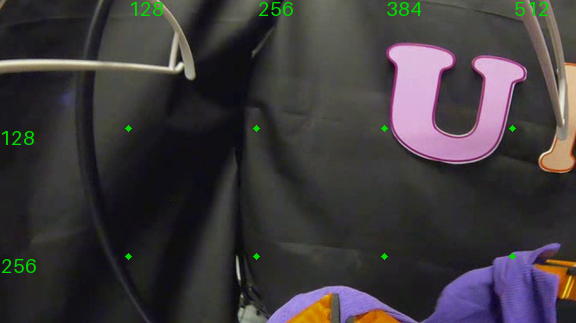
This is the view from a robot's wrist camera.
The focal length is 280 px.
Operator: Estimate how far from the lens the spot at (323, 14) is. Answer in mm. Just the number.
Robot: 569
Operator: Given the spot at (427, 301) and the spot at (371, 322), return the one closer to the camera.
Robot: spot at (371, 322)
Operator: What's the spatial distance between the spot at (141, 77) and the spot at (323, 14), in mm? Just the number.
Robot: 435
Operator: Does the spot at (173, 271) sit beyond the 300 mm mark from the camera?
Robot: Yes
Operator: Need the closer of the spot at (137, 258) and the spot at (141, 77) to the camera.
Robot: spot at (141, 77)
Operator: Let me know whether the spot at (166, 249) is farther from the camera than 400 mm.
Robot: Yes
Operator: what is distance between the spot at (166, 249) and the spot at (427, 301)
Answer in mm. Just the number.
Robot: 688
